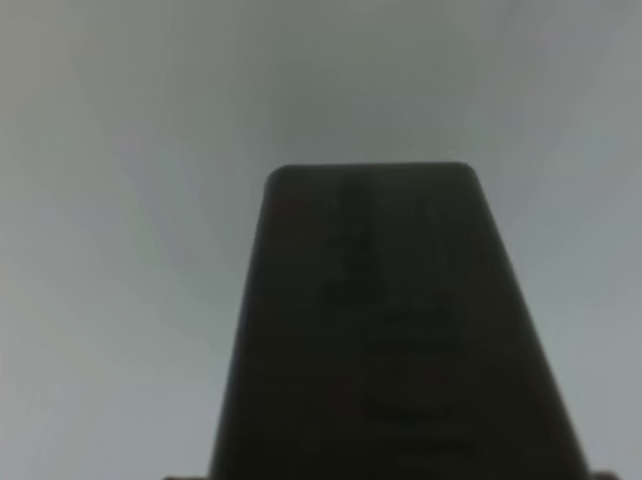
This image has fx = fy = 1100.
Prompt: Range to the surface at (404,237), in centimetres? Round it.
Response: It's roughly 15 centimetres from the lens.

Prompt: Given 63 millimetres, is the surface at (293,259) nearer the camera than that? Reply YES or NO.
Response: NO

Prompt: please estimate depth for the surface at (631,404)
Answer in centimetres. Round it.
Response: Somewhere near 24 centimetres.

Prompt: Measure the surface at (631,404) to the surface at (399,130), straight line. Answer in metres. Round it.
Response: The distance is about 0.08 metres.

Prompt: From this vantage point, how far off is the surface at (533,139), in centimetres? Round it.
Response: I'd estimate 21 centimetres.

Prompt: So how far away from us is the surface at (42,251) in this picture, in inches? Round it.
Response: I'd estimate 9 inches.

